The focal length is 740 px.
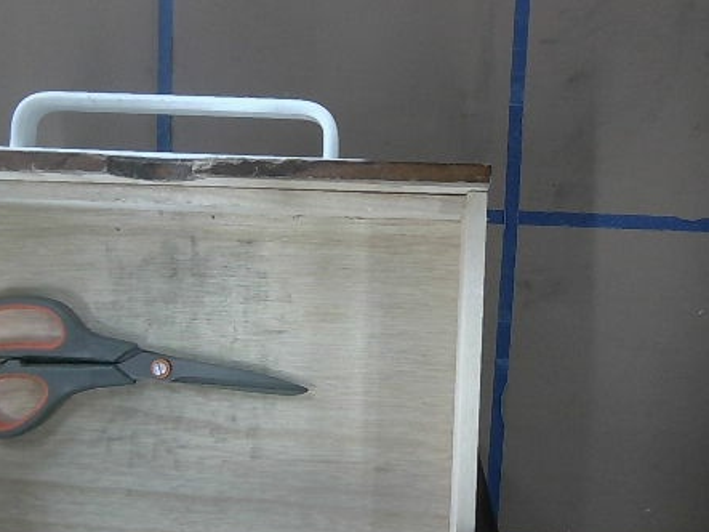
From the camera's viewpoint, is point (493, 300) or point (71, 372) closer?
point (71, 372)

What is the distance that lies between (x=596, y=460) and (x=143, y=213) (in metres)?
0.350

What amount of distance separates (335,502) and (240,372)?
0.090 metres

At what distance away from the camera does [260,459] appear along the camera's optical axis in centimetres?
41.8

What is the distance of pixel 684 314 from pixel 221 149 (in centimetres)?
34.5

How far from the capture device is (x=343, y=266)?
1.360ft

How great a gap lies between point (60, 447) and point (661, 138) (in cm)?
42.7

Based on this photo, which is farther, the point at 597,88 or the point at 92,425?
the point at 597,88

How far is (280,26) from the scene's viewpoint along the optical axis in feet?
1.692

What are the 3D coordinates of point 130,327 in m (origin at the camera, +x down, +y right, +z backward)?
(0.035, -0.125, -0.426)

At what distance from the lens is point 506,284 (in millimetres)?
514

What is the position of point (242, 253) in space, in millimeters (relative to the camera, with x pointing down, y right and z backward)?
(-7, -62, -421)

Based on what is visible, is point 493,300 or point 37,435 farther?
point 493,300

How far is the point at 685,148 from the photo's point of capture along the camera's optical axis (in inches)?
19.47

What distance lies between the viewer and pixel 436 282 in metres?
0.407

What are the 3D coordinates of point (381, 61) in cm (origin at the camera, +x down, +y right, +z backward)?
(-14.0, 1.9, -51.0)

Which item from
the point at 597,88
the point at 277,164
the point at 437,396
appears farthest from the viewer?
the point at 597,88

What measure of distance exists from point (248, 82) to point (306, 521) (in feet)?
0.962

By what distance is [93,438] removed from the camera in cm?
42.6

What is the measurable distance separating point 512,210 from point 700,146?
0.444ft

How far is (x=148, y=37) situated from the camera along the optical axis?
1.723 ft

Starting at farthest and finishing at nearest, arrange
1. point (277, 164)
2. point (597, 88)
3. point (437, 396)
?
point (597, 88), point (437, 396), point (277, 164)

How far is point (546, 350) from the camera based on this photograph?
0.516 m
